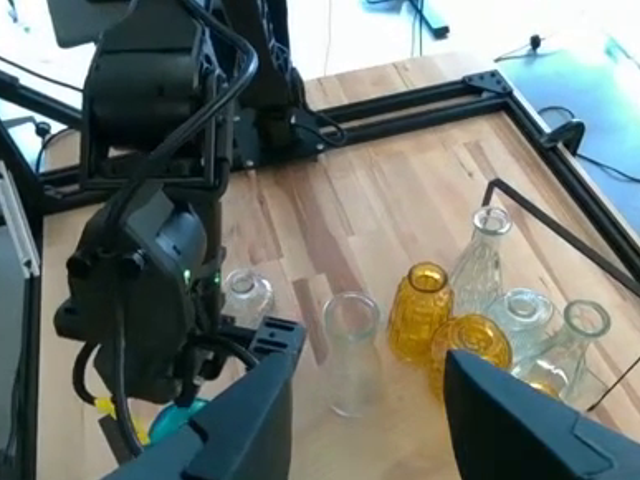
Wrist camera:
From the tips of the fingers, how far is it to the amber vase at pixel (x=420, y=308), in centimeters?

39.8 centimeters

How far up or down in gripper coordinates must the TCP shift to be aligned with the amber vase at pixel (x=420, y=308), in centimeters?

down 14.3 centimeters

